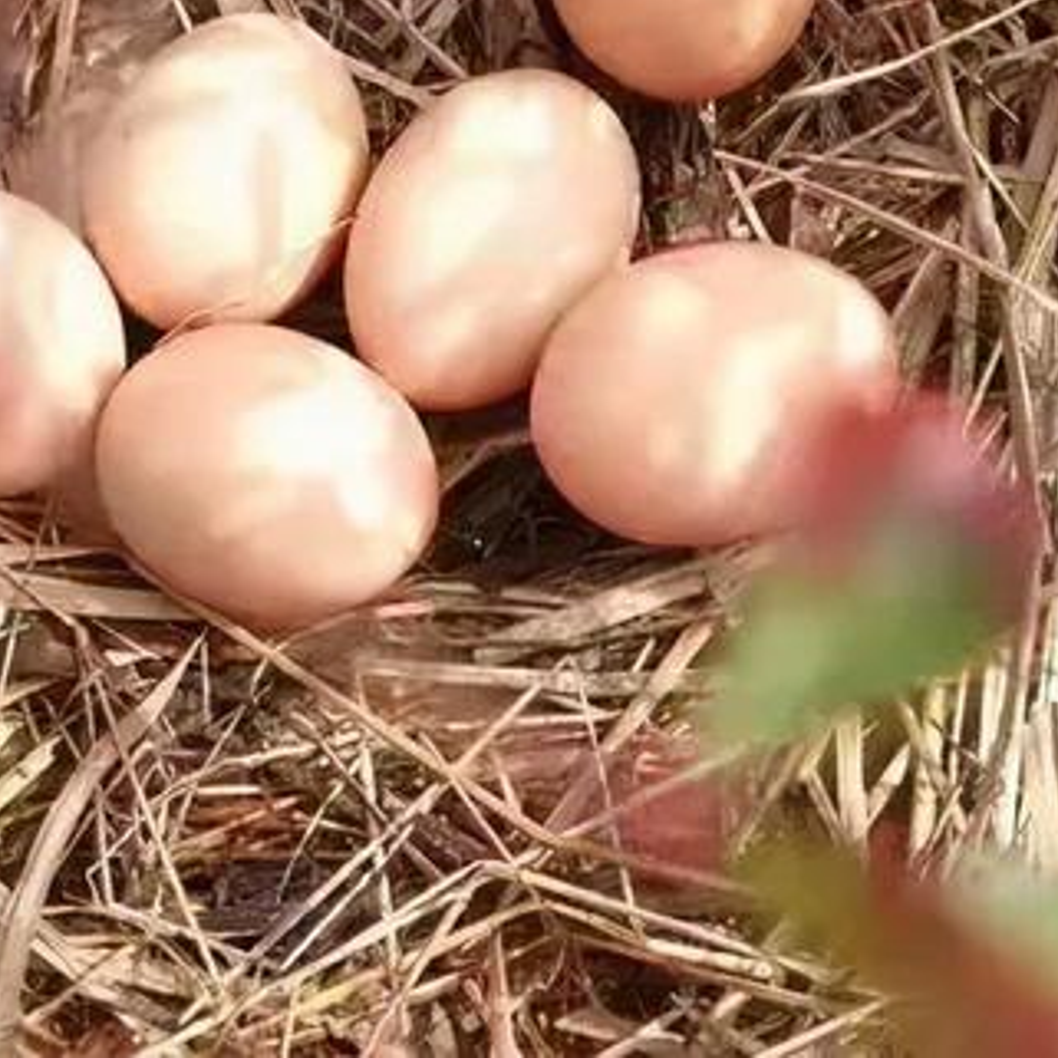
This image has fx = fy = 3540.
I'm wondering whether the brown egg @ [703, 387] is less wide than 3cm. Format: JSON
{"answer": false}

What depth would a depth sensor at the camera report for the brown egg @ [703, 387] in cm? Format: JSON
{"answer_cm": 50.8}

